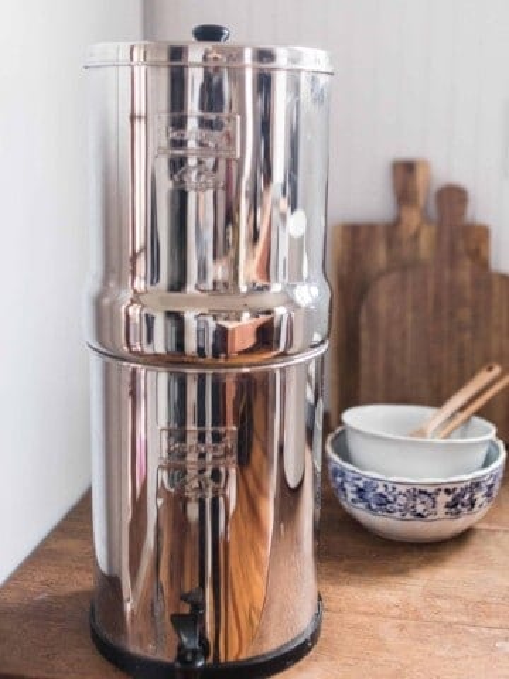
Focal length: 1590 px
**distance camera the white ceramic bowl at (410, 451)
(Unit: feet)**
~5.6 feet

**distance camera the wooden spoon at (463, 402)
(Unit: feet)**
~6.0 feet

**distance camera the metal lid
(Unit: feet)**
~4.3 feet

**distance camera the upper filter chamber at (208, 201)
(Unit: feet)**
~4.4 feet

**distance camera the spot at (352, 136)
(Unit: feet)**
~6.4 feet

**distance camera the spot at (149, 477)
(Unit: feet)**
~4.6 feet

